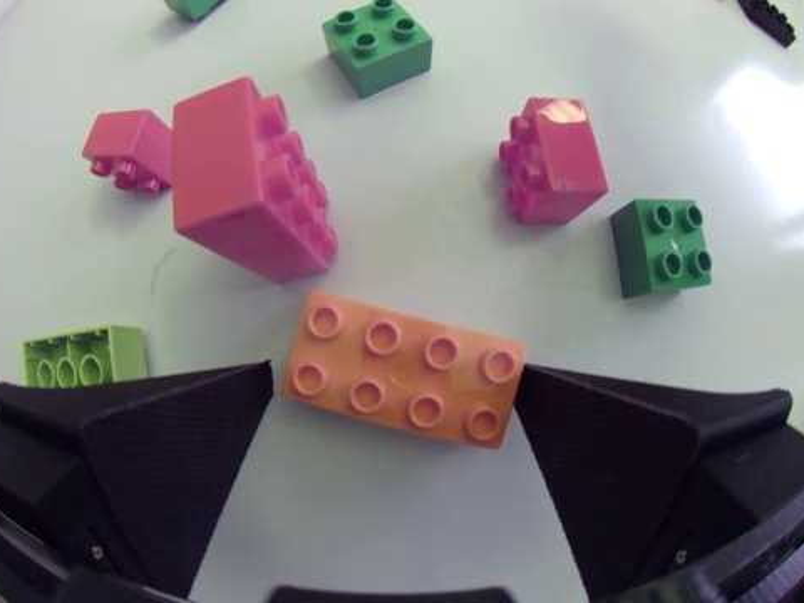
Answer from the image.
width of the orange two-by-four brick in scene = 3 centimetres
